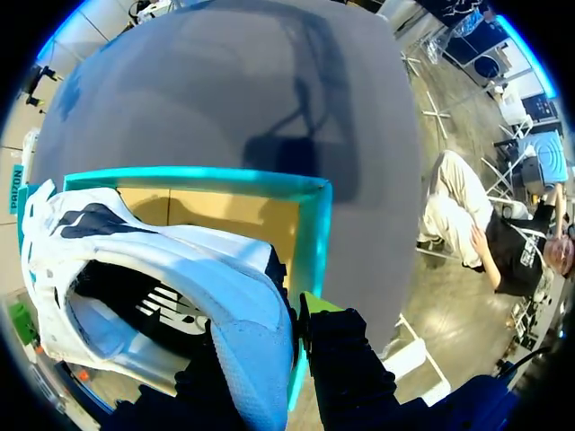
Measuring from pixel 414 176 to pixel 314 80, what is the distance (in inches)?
10.30

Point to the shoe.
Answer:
[179,260]

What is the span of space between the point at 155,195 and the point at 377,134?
402 millimetres

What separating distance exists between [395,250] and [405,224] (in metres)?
0.052

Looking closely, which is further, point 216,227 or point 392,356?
point 392,356

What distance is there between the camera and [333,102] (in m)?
0.282

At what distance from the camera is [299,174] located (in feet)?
0.934

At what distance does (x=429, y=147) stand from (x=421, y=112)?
32.0 cm

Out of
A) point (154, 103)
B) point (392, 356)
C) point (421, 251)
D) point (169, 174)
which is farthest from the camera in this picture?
point (421, 251)

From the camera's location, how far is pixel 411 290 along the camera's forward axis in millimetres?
1160

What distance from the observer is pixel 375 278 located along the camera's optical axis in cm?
30.2

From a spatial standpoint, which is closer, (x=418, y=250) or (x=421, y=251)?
(x=418, y=250)

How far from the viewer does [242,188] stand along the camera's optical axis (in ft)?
0.650

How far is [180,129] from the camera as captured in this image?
0.879ft

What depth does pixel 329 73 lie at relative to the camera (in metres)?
0.278

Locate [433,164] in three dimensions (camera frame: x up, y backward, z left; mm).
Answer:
(429, -1105, -1147)

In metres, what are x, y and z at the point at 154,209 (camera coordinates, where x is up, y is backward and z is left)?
(0.017, -0.267, 0.222)

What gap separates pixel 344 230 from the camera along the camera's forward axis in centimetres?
29.4
